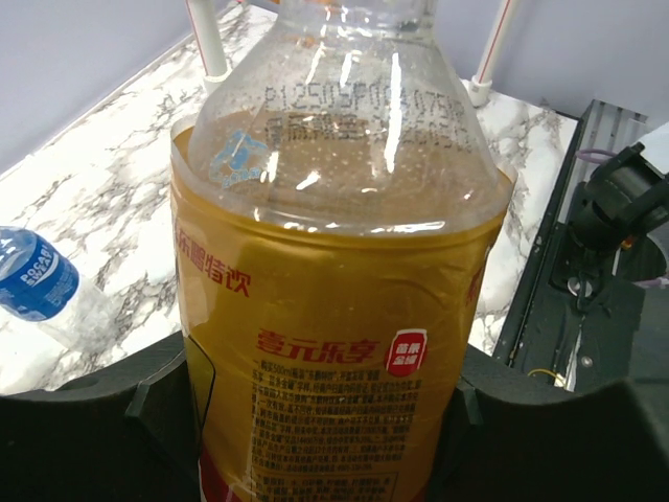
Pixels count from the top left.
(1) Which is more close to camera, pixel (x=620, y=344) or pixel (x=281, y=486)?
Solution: pixel (x=281, y=486)
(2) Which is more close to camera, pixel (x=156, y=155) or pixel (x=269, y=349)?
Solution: pixel (x=269, y=349)
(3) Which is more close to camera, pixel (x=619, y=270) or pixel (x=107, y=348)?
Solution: pixel (x=107, y=348)
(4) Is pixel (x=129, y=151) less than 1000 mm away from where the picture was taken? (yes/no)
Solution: yes
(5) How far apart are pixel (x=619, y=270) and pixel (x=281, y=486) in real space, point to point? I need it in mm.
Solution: 614 mm
